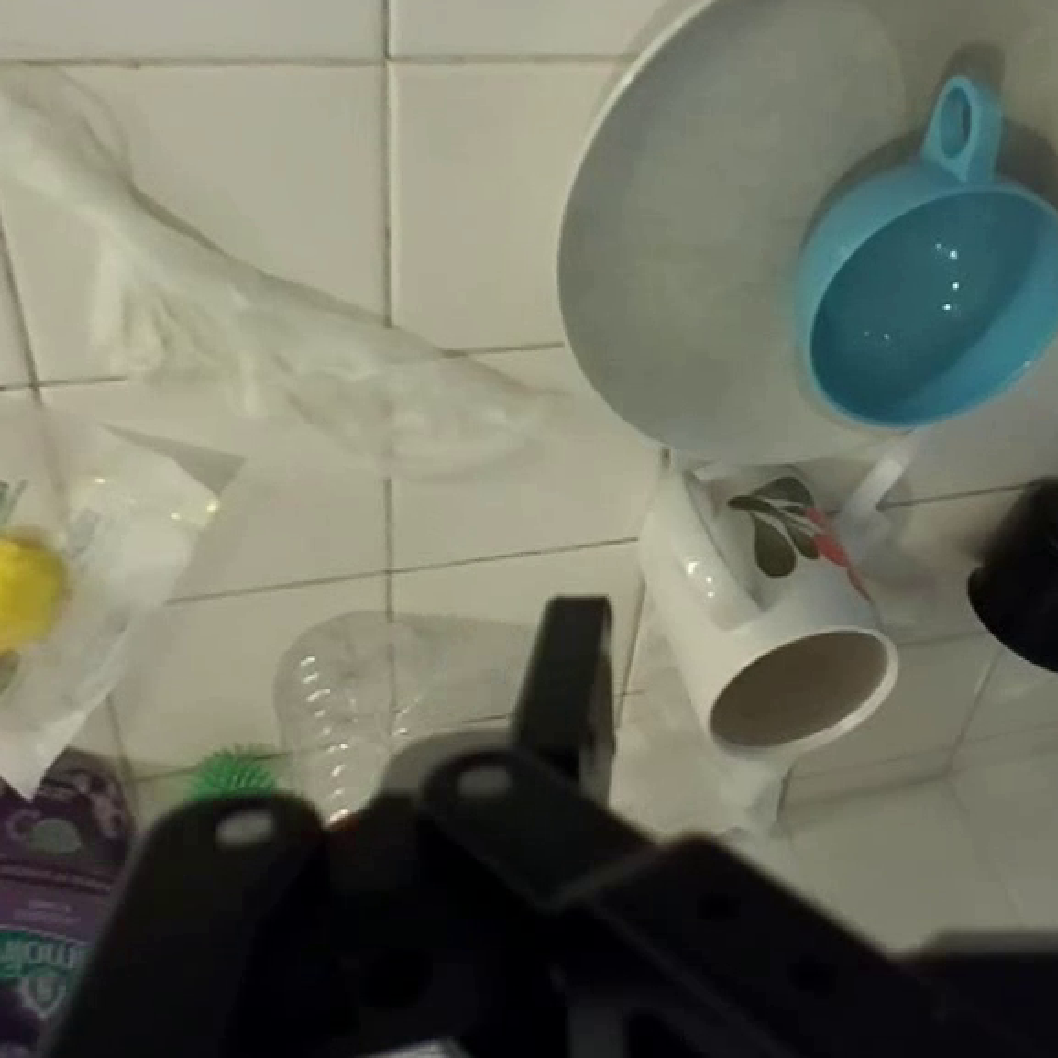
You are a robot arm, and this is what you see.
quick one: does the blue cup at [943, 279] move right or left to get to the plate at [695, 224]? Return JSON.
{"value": "left"}
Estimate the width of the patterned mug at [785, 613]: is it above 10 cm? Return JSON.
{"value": false}
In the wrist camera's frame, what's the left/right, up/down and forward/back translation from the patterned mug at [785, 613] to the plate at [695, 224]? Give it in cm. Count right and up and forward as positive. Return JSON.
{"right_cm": -3.3, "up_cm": 14.0, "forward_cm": -2.8}
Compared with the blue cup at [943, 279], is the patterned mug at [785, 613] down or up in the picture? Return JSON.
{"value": "down"}
